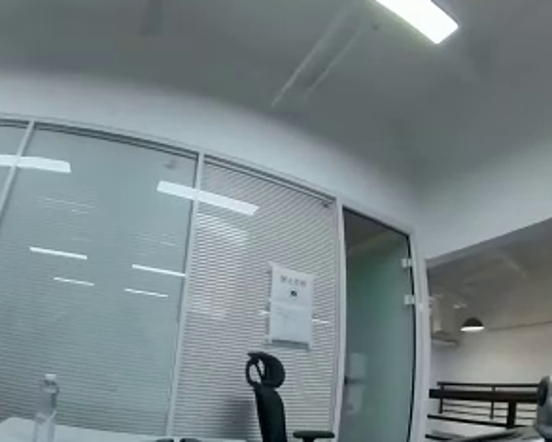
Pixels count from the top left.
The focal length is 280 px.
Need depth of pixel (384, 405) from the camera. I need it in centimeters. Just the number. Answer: 214.3
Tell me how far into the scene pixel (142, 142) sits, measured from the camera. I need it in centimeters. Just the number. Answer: 171.4
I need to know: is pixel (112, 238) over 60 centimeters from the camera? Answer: Yes
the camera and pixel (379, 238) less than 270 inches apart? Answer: Yes
